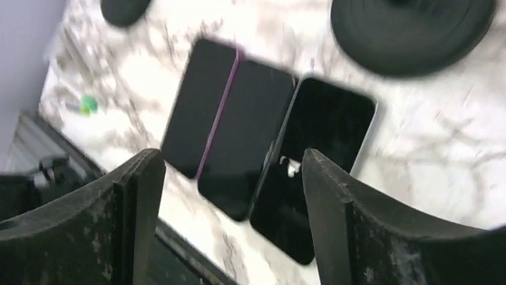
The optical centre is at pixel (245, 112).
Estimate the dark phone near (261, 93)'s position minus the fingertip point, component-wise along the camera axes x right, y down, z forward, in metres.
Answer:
(0.021, -0.036, 0.174)
